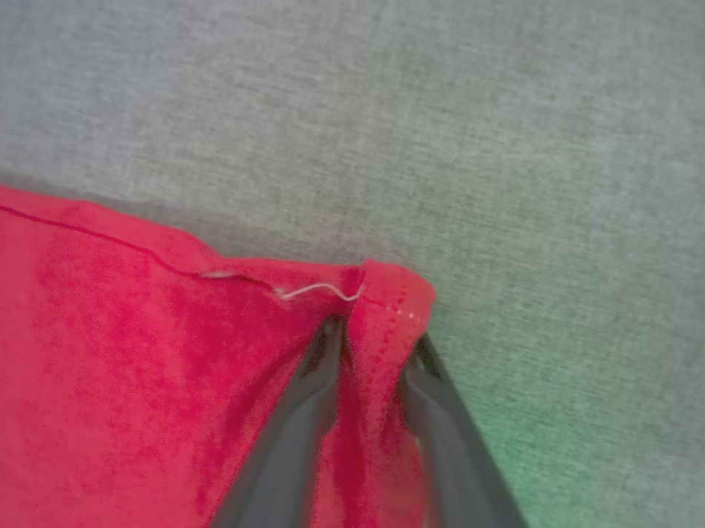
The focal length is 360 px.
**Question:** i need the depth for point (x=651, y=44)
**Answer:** 9.7 centimetres

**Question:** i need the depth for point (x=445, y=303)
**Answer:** 9.6 centimetres

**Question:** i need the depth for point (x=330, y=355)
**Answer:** 7.8 centimetres

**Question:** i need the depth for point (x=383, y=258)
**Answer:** 9.6 centimetres

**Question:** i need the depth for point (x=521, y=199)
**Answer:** 9.6 centimetres

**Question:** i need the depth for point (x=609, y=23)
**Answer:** 9.8 centimetres

